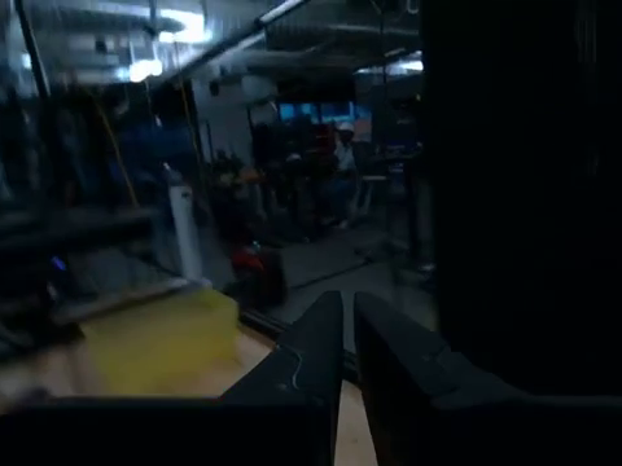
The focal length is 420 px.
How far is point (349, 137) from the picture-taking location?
14.533 feet

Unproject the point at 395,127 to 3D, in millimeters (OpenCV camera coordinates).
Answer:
(604, -750, 2997)

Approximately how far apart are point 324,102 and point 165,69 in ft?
5.889

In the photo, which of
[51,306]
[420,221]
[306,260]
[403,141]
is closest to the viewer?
[51,306]

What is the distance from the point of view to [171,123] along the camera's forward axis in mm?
4779

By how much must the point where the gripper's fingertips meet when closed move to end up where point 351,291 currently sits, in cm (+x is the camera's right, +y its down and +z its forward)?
(29.2, 41.5, 300.0)

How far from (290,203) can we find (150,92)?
200.9 centimetres

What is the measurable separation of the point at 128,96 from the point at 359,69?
2.527 metres

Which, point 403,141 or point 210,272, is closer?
point 403,141

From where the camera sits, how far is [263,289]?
287.4 cm

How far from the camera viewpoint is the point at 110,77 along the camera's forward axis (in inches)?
171.22

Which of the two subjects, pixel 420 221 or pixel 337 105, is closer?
pixel 420 221

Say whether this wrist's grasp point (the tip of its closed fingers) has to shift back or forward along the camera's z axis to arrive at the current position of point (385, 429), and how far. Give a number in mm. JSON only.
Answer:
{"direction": "back", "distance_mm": 33}

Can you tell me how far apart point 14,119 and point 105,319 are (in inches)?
128.28

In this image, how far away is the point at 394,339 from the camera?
0.075m

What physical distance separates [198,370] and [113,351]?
10.8cm

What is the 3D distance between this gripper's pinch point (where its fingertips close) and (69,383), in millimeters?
569

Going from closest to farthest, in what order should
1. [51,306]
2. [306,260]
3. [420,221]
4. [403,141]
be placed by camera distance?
1. [51,306]
2. [403,141]
3. [420,221]
4. [306,260]

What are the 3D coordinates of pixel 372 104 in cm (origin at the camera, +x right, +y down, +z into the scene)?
(45.2, -94.4, 309.1)

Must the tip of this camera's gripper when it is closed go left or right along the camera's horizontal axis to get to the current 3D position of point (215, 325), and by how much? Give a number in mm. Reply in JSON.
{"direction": "left", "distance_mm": 136}

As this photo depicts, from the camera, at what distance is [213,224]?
4.645 meters

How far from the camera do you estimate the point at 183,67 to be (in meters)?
4.815

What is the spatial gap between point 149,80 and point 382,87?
9.716ft

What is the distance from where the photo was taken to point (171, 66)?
4.643 meters

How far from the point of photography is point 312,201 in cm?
470.1

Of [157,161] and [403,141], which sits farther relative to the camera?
[157,161]

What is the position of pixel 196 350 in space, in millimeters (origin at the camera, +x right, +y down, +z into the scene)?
(-148, 152, 544)
